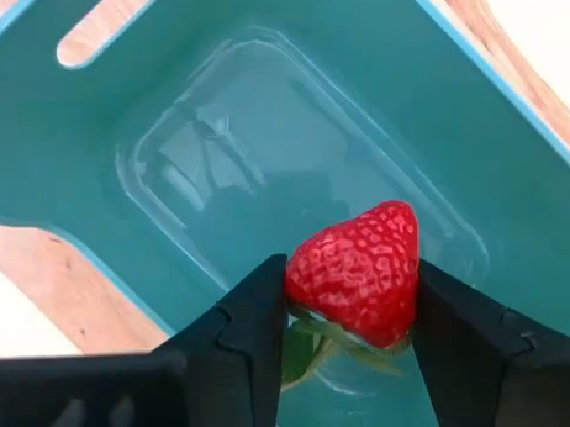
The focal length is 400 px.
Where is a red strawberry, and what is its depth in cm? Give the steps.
Location: (353, 265)
Endpoints: (316, 234), (416, 289)
Size in pixels = √((416 − 316)² + (289 − 234)²) = 114 px
Actual size ≈ 2.5 cm
Distance = focal length × actual size / size in pixels = 400 × 2.5 / 114 = 8.8 cm
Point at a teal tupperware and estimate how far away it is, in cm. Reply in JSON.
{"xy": [284, 104], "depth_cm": 14.6}
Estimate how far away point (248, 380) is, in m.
0.059
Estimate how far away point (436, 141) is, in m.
0.133
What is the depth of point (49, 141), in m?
0.114
